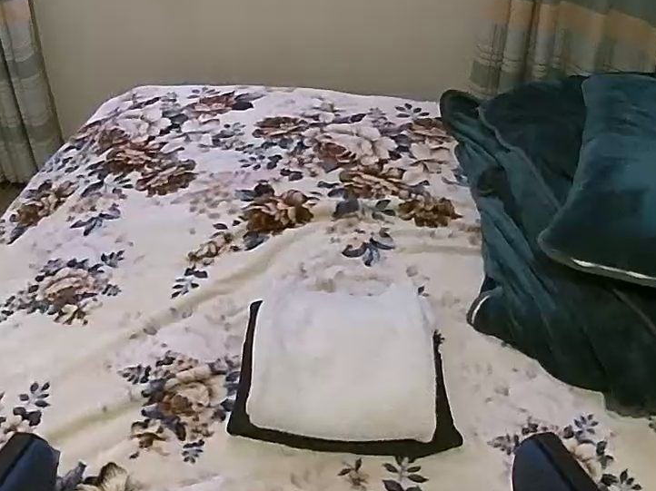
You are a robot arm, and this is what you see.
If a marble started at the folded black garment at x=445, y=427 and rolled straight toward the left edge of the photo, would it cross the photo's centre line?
yes
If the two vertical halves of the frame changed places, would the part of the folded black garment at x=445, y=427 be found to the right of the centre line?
no
